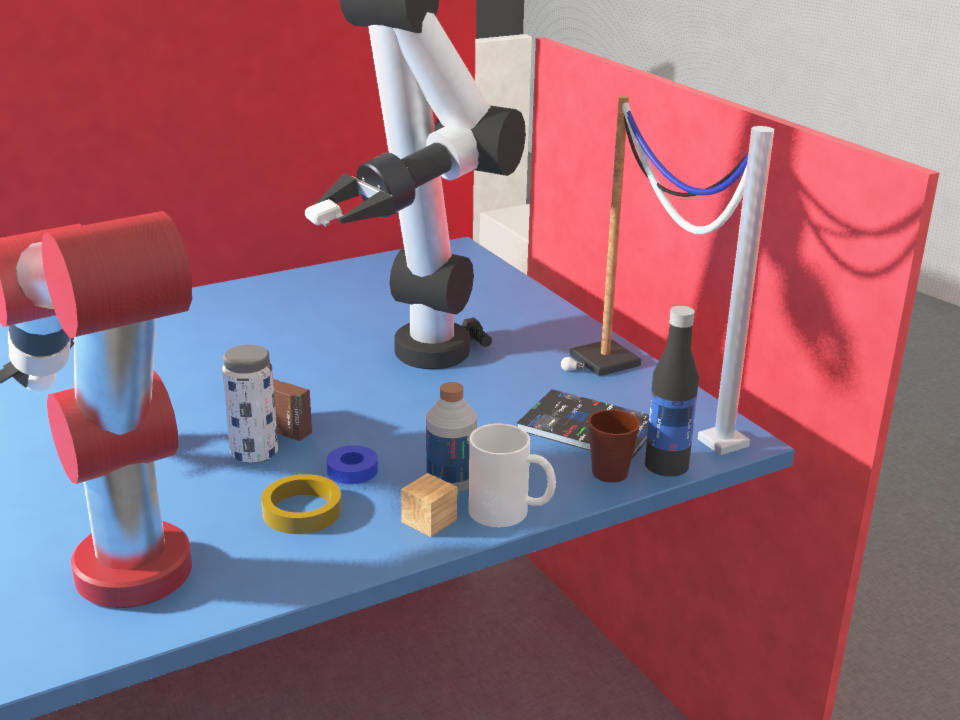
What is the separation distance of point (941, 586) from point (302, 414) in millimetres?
1768

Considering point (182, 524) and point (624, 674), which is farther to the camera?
point (624, 674)

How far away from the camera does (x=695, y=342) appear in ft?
6.695

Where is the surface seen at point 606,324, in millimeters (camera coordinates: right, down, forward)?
(199, -56, 1835)

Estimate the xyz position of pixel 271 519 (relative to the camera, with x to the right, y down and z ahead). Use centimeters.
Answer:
(-25.7, 19.7, 143.9)

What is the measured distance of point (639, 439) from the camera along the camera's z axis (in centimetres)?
162.9

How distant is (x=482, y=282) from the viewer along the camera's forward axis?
7.069 ft

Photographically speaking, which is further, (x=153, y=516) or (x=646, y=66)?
(x=646, y=66)

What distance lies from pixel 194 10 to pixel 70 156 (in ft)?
1.032

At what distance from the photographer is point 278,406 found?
5.340 feet

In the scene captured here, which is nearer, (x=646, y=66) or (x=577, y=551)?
(x=577, y=551)

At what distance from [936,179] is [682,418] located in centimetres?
46.2

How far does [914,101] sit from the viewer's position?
13.395 ft

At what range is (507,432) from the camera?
1475 millimetres

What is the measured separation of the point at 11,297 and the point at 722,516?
1.280 metres

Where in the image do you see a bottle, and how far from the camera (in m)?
(450, 436), 1.485 m

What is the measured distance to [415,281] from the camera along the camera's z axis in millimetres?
1792

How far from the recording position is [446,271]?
1.773 m

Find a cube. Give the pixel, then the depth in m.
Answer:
(429,504), 1.414 m
